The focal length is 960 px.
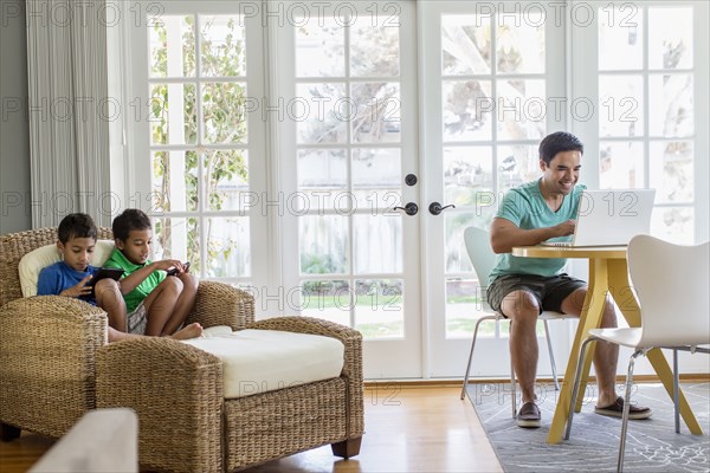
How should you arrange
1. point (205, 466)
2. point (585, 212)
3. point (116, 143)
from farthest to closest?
1. point (116, 143)
2. point (585, 212)
3. point (205, 466)

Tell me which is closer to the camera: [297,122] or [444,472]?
[444,472]

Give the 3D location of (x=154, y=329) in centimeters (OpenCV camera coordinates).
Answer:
(-77, 36, 368)

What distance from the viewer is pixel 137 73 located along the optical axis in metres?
4.58

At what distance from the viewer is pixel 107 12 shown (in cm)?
440

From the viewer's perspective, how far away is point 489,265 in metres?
4.35

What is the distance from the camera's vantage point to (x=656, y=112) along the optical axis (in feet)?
15.3

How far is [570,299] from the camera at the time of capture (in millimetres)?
3896

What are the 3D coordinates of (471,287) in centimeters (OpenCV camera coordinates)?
(57, 25, 471)

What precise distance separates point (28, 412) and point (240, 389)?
3.27ft

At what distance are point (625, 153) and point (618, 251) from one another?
1.46m

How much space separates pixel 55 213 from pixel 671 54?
301 centimetres

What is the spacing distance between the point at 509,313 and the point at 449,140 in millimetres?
1095

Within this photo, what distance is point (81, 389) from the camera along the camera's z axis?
3.24 metres

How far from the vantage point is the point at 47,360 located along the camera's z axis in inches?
132

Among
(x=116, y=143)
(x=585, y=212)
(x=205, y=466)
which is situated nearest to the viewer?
(x=205, y=466)

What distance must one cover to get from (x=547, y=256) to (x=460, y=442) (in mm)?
769

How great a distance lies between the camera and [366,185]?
465cm

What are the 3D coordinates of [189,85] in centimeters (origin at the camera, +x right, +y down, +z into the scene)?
(-79, -72, 457)

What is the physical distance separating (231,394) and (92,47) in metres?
2.14

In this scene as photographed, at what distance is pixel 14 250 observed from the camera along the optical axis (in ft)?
12.0

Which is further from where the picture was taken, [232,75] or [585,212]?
[232,75]
